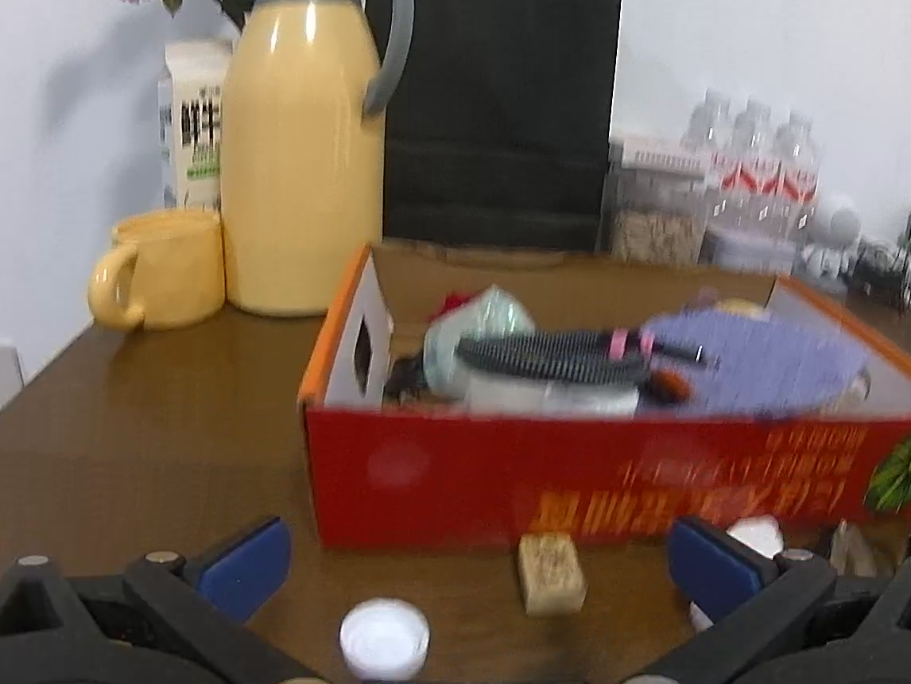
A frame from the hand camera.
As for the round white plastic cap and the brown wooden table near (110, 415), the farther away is the brown wooden table.
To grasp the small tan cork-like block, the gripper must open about 2.5 cm.
